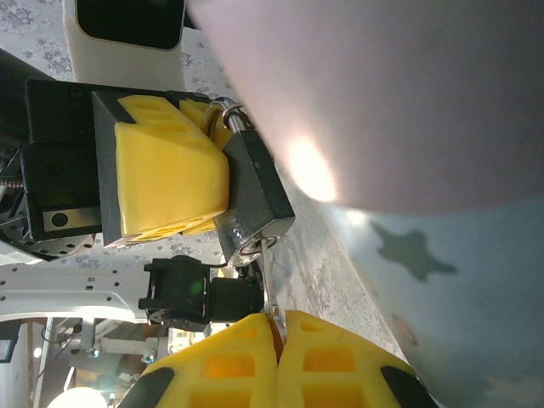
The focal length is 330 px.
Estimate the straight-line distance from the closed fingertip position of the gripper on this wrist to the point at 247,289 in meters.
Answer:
0.376

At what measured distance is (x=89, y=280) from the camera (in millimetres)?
404

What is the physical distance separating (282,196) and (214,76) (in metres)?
0.622

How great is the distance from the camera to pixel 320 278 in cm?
30.6

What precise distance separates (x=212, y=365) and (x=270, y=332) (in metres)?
0.016

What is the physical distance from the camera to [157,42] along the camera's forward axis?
0.146m

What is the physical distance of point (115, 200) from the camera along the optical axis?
102mm

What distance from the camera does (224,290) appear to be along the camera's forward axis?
44.7cm

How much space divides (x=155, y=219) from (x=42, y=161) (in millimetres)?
72

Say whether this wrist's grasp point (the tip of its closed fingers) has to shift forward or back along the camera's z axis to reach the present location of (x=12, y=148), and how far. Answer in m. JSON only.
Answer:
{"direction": "forward", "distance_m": 0.089}

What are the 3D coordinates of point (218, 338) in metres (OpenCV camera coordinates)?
(-0.012, 0.031, 0.076)

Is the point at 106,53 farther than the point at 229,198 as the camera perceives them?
Yes

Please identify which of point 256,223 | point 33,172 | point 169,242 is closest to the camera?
point 256,223

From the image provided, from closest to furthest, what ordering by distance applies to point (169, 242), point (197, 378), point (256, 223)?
1. point (197, 378)
2. point (256, 223)
3. point (169, 242)

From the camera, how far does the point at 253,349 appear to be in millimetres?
70

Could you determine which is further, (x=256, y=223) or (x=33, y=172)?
(x=33, y=172)

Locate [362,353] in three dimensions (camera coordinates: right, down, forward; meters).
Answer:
(0.018, 0.031, 0.068)

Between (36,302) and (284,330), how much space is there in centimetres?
41.9

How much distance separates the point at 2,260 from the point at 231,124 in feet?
0.900

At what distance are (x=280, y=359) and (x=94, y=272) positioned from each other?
416mm

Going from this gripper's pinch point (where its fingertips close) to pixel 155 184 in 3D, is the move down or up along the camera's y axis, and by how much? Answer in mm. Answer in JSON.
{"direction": "up", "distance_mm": 41}

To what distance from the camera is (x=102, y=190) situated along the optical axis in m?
0.116

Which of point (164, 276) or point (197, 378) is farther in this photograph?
point (164, 276)

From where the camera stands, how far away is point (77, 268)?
415 mm

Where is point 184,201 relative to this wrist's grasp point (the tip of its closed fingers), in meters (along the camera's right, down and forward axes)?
(-0.026, -0.036, 0.001)

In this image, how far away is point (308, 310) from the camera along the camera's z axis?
320mm

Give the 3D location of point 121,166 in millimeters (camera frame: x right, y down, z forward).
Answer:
(-43, -11, 95)
